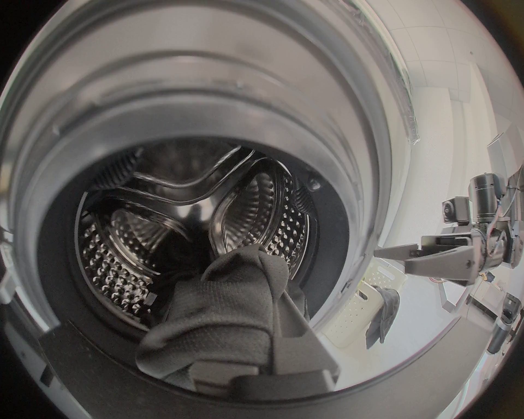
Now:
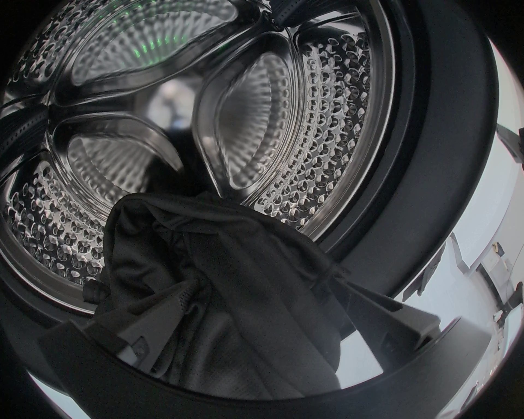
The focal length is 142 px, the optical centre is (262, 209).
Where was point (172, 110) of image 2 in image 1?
[195, 216]
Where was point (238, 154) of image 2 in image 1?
[233, 239]
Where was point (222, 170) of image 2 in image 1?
[222, 250]
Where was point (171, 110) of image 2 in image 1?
[195, 215]
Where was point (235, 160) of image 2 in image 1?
[231, 243]
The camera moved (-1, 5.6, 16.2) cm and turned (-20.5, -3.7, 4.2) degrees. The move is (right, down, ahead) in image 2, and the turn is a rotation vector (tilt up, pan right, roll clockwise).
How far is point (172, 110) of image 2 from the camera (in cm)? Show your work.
In image 1: (195, 216)
Lens distortion: too large to triangulate
Estimated depth ~ 15.9 cm
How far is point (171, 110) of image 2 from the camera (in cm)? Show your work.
In image 1: (195, 215)
Lens distortion: too large to triangulate
Estimated depth ~ 15.8 cm
